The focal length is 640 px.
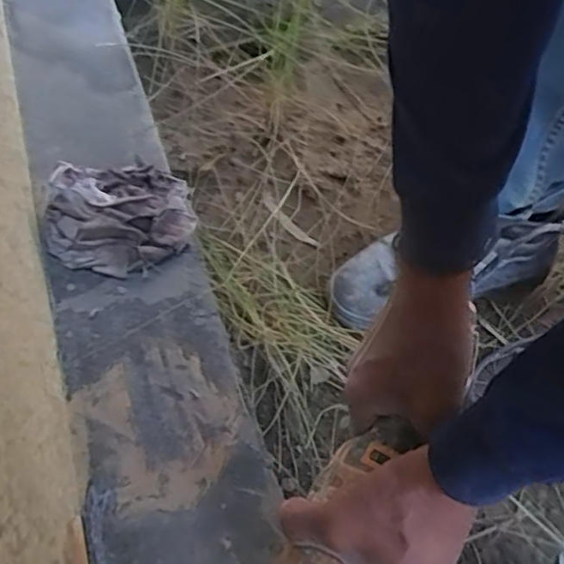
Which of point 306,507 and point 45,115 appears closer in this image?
point 306,507

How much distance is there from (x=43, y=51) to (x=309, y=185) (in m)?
0.377

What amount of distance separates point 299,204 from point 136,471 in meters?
0.411

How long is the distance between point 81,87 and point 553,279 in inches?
24.09

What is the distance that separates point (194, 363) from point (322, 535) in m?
0.246

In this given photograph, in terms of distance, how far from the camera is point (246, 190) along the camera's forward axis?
0.826m

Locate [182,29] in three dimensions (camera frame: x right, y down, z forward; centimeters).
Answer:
(-14.8, -37.5, 94.8)

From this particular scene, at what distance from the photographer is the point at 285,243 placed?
2.620 feet

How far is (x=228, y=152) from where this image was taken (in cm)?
87.9

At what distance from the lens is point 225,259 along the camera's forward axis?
2.453ft

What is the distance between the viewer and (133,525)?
1.607 ft

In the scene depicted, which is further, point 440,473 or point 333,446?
point 333,446

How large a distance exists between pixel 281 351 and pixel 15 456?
0.323m

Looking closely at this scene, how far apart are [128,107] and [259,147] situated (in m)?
0.184

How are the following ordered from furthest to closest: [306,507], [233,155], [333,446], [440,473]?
[233,155] > [333,446] > [306,507] > [440,473]

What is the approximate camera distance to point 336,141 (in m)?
0.885

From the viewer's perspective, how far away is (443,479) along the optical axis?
0.331 meters

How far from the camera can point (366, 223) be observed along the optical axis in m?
0.797

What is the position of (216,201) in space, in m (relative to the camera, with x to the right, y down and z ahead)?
(-0.085, -0.105, 0.824)

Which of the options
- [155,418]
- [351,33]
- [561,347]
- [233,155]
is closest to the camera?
[561,347]

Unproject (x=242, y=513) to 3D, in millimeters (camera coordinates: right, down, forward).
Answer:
(-31, 180, 493)

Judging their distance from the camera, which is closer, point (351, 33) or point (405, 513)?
point (405, 513)

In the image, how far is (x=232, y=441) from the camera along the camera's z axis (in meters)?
0.526
